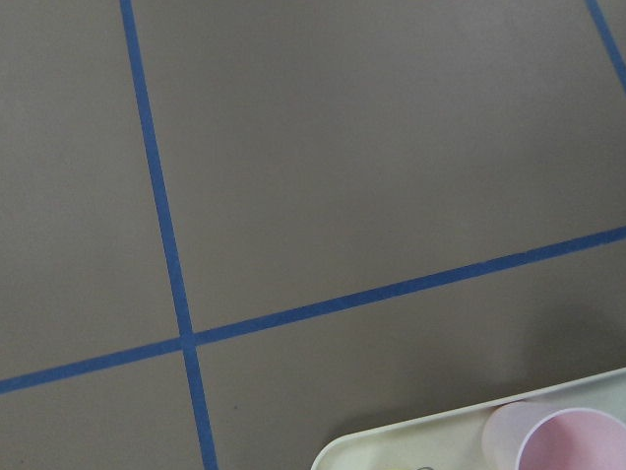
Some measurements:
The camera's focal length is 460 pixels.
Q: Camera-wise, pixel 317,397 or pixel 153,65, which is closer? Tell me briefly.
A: Closer: pixel 317,397
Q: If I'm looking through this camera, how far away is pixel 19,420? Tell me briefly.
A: Approximately 33.8 cm.
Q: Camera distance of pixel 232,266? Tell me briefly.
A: About 35.8 cm.
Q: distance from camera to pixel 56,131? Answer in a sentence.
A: That's 38.4 cm.
